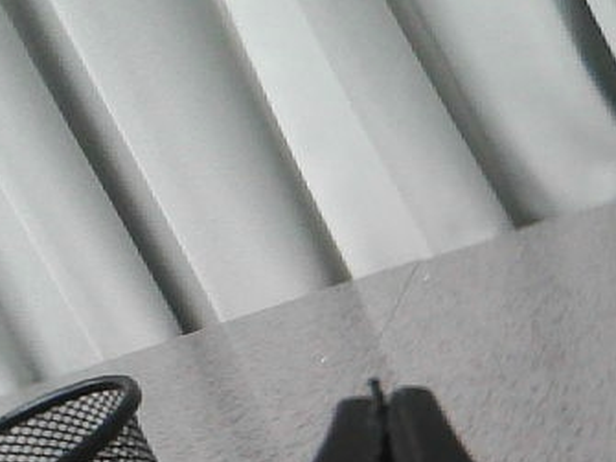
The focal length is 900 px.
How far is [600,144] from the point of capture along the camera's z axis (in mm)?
635

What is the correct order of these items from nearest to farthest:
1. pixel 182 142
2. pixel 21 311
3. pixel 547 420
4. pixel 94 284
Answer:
pixel 547 420 → pixel 182 142 → pixel 94 284 → pixel 21 311

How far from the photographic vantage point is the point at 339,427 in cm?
10.1

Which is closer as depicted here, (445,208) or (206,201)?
(445,208)

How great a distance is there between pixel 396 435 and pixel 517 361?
1.135ft

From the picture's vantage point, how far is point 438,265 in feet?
2.022

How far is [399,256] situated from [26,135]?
300mm

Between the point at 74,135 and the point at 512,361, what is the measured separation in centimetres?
43.6

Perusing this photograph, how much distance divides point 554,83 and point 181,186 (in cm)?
28.8

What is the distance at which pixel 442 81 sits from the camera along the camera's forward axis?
651 mm

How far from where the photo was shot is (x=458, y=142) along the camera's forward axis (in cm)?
64.2

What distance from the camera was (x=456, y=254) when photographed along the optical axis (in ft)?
2.052

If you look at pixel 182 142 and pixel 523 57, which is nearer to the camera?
pixel 523 57

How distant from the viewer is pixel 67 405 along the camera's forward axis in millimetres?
347

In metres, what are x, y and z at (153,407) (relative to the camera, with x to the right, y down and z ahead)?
(-0.099, 0.114, 0.597)

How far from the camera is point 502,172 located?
66.0 cm

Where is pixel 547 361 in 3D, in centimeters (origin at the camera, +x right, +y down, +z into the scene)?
(11.2, 6.1, 41.5)

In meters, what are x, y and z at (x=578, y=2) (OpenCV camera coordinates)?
(0.187, -0.158, 0.608)

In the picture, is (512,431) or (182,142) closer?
(512,431)

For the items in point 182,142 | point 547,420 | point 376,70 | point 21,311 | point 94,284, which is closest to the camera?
point 547,420

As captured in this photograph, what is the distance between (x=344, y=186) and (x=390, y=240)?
2.05 inches

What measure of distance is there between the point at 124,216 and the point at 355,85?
0.238 metres

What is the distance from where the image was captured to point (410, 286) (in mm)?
603
